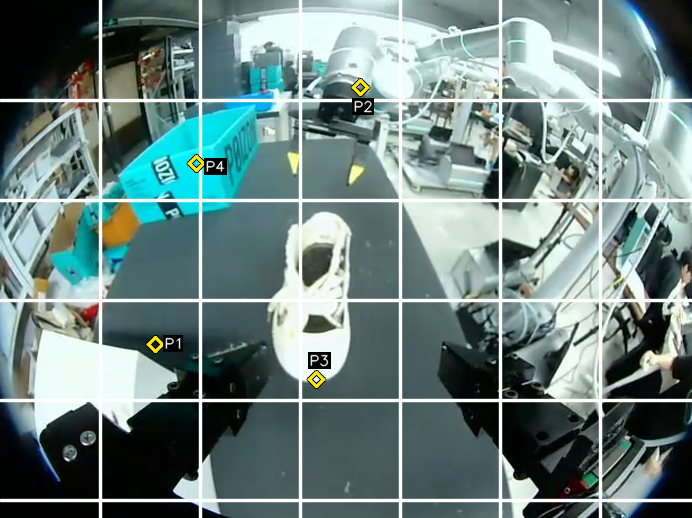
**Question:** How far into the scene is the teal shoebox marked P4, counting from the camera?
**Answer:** 38.0 cm

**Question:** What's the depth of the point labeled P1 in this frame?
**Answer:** 26.2 cm

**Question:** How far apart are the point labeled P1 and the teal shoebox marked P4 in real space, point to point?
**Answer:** 34.5 cm

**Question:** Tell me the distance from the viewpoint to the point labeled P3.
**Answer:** 25.4 cm

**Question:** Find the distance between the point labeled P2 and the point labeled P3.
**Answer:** 46.2 cm

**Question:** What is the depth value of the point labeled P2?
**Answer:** 34.2 cm

